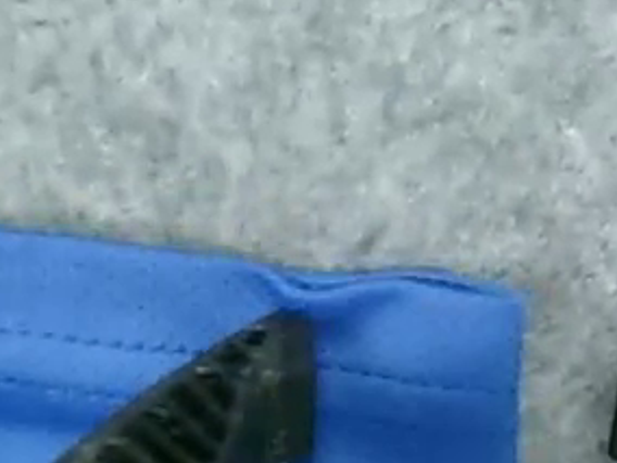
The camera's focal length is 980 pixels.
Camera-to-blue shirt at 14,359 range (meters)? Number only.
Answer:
0.120
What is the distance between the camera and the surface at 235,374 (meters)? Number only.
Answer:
0.115
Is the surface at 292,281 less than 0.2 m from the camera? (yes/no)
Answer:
Yes
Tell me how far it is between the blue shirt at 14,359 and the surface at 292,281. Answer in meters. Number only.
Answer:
0.034
